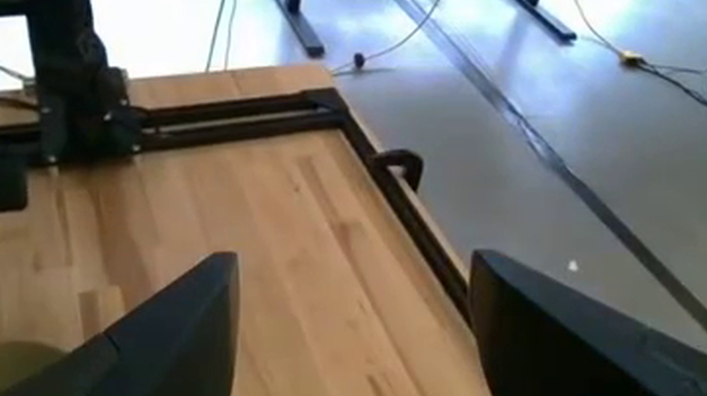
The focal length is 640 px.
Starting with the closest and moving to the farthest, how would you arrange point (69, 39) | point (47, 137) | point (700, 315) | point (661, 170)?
point (69, 39), point (47, 137), point (700, 315), point (661, 170)

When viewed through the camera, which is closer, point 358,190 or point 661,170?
point 358,190

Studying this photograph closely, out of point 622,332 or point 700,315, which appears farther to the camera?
point 700,315

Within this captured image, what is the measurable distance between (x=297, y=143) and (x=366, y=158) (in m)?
0.10

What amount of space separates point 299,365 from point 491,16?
307.7 centimetres

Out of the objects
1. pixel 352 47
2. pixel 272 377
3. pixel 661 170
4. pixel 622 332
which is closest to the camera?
pixel 622 332

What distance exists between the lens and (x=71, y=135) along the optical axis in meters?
0.81

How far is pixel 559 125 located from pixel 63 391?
2821 millimetres

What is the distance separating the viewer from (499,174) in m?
2.40

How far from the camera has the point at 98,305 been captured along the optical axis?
0.67 m

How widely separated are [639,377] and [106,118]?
84.6cm

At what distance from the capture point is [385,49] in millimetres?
2957

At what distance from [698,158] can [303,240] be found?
7.901ft

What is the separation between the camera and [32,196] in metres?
0.77

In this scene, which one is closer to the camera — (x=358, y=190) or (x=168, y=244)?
(x=168, y=244)

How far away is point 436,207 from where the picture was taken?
2.19 m

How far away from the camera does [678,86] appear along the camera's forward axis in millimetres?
3138

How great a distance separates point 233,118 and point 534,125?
1982 millimetres

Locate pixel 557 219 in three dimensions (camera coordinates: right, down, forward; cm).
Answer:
(69.9, 7.2, 226.0)

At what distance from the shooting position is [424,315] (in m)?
0.74

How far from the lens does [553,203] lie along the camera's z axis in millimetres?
2321

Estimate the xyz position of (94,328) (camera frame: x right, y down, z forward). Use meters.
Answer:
(-0.272, 0.137, 0.650)

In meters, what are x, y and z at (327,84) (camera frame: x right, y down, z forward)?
(-0.045, -0.189, 1.049)
